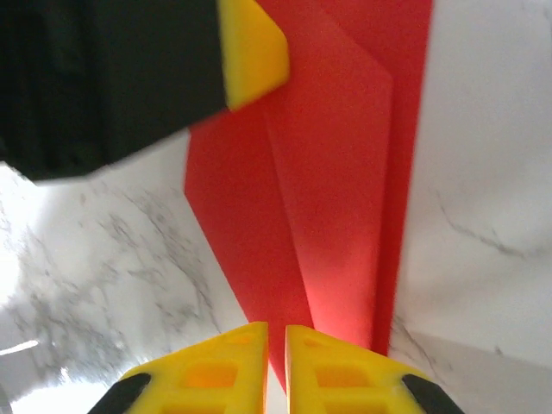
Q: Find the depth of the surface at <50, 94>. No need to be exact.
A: The surface at <50, 94> is at a depth of 8 centimetres.
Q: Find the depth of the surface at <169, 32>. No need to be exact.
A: The surface at <169, 32> is at a depth of 8 centimetres.
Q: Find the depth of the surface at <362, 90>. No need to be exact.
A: The surface at <362, 90> is at a depth of 11 centimetres.
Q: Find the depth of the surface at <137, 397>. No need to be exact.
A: The surface at <137, 397> is at a depth of 6 centimetres.
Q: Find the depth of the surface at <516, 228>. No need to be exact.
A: The surface at <516, 228> is at a depth of 9 centimetres.
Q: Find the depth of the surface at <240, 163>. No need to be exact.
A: The surface at <240, 163> is at a depth of 14 centimetres.
